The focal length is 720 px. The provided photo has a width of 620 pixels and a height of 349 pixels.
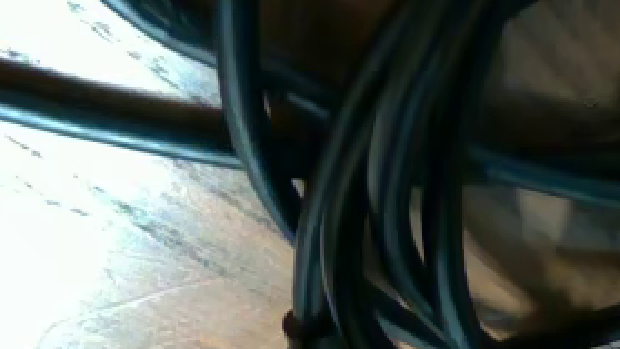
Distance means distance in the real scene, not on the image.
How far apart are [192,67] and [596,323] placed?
7.7cm

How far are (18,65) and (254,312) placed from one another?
0.048m

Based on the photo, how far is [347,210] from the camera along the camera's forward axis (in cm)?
8.7

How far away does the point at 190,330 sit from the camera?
114 millimetres

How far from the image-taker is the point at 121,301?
0.358 feet

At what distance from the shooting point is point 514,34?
0.085m

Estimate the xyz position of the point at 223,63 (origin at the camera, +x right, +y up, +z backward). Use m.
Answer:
(-0.009, 0.012, -0.080)

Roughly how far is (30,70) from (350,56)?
0.036m

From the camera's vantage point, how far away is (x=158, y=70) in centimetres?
8.7

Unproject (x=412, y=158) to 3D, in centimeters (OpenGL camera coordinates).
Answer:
(1.2, 0.2, -8.2)

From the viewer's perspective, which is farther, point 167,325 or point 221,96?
point 167,325

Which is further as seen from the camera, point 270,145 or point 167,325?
point 167,325

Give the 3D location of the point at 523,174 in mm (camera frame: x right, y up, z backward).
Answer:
(28, 0, -92)

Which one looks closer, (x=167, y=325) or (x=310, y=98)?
(x=310, y=98)

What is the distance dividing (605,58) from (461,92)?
0.022 meters

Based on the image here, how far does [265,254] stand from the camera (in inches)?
4.13

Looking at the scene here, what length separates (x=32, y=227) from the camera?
10.1cm

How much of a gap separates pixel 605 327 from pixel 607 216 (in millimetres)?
23

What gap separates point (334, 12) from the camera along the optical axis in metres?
0.083

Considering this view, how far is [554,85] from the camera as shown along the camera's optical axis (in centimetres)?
8.9
